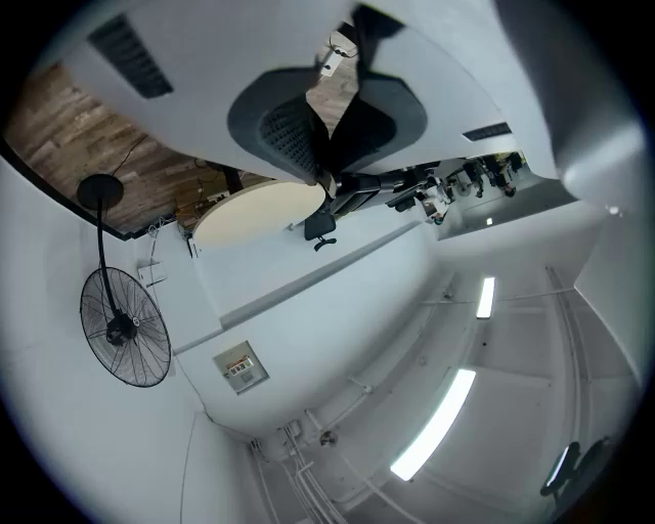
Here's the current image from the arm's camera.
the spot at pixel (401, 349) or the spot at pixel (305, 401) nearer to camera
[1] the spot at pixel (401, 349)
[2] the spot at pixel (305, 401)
[2]
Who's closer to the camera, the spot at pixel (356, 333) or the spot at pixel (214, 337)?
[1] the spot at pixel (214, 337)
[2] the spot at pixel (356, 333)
[1]
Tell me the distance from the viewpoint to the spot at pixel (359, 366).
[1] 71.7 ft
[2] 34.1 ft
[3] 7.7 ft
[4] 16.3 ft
[3]
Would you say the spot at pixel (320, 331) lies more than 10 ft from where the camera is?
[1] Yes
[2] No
[2]
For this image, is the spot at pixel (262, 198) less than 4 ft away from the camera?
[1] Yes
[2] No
[1]
